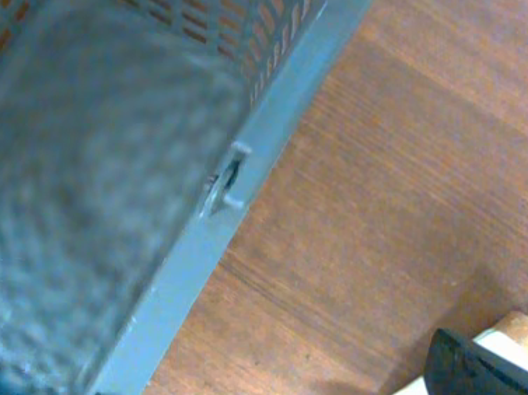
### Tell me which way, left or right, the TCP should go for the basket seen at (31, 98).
Left.

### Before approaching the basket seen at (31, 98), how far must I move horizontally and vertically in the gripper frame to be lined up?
Left: 6.5 inches, down: 1.3 inches.

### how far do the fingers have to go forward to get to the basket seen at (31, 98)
13.8 inches.

